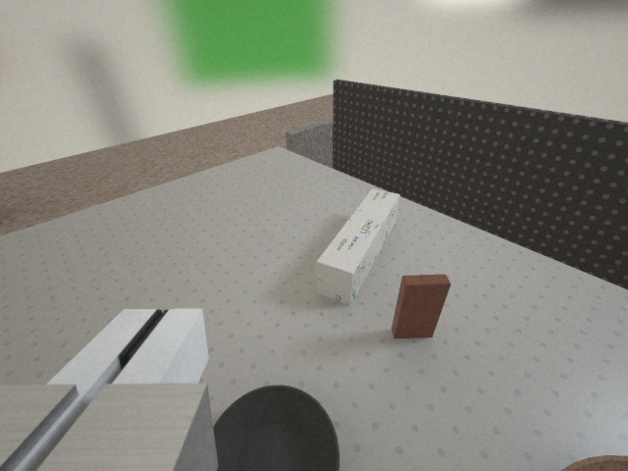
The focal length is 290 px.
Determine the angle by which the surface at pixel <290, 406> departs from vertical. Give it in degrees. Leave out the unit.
38
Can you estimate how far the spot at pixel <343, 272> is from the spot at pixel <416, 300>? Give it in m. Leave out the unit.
0.079
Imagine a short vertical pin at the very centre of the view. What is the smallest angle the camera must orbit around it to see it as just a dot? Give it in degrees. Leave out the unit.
53
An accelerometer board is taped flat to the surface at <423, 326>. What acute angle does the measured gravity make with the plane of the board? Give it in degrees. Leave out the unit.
0
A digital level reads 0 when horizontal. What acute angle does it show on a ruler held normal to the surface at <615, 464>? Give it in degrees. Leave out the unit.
44
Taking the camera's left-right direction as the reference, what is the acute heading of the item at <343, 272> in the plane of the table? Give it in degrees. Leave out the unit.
62
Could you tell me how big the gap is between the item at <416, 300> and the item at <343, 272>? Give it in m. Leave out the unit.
0.051
